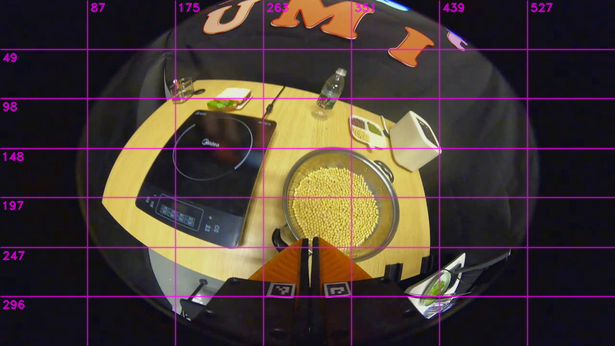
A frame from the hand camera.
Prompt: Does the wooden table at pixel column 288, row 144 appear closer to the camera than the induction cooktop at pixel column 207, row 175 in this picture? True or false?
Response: false

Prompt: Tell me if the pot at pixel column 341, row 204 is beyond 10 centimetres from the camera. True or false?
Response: true

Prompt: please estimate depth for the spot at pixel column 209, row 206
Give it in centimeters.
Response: 20.1 centimetres

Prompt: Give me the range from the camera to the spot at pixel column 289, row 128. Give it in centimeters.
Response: 39.4 centimetres

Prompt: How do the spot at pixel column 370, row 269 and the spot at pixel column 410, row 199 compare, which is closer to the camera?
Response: the spot at pixel column 370, row 269

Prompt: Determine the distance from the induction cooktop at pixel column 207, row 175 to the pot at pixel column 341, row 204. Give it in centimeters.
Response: 25.8 centimetres

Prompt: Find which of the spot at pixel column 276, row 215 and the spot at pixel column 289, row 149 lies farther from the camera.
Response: the spot at pixel column 289, row 149

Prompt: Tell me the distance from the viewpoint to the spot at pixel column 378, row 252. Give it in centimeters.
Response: 21.7 centimetres

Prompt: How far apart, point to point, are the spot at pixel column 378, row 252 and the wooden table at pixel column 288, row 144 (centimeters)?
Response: 32.9 centimetres

